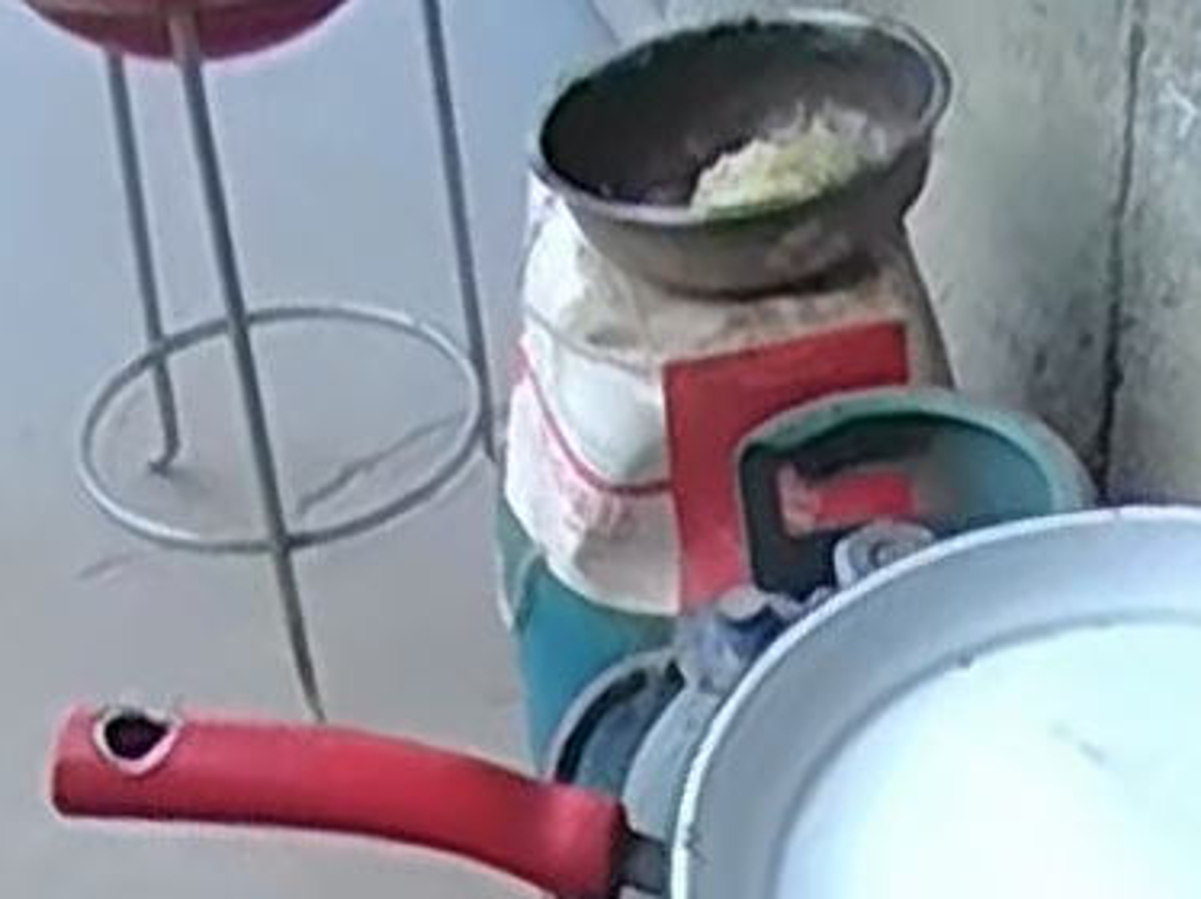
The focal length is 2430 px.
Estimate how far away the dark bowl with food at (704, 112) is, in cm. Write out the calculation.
Endpoints: (534, 154), (932, 154)
Real span: about 22.7 cm
Span in pixels = 932 - 534 = 398 px
Depth = focal length * real span / span in pixels = 2430 * 22.7 / 398 = 138.6 cm
